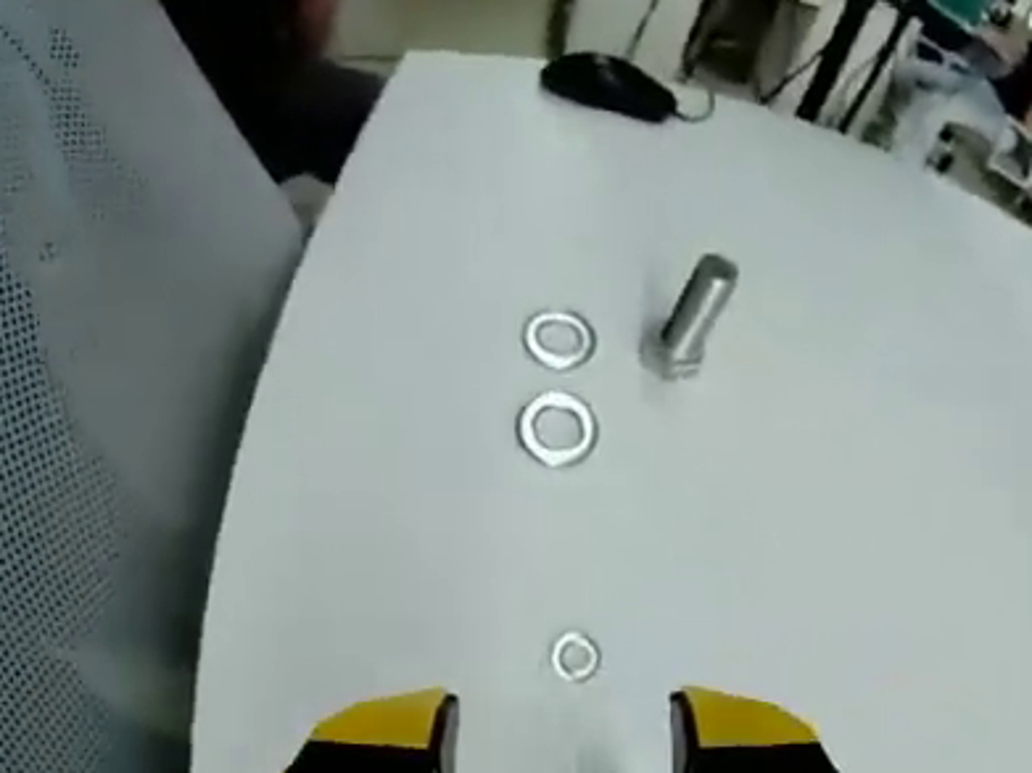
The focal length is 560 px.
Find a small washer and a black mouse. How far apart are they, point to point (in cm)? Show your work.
Small washer: pixel (560, 357), depth ~ 26.5 cm
Black mouse: pixel (600, 80), depth ~ 37.0 cm
Difference in the image plane ~ 24.8 cm
Depth difference = 37.0 - 26.5 = 10.5 cm
Total distance = sqrt(difference in the image plane**2 + depth difference**2) = sqrt(24.8**2 + 10.5**2) = 26.9 cm
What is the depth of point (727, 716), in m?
0.09
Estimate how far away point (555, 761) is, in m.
0.18
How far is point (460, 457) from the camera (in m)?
0.23
